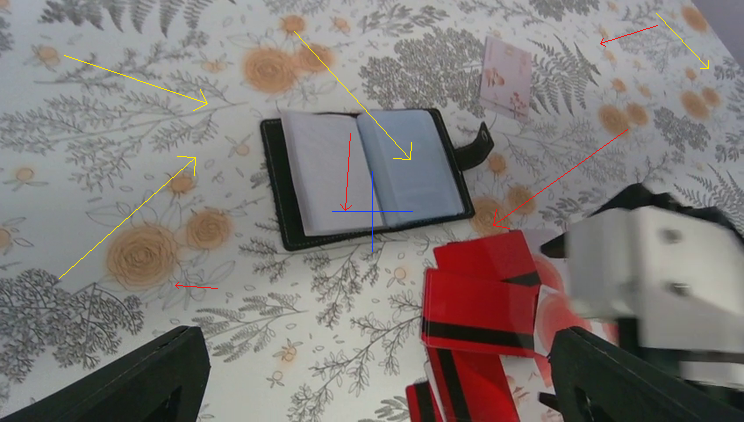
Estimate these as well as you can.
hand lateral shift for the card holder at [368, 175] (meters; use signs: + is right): -0.008
